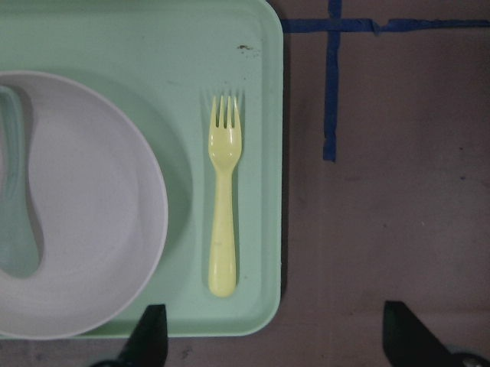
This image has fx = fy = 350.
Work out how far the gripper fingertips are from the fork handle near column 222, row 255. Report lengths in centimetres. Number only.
12.6
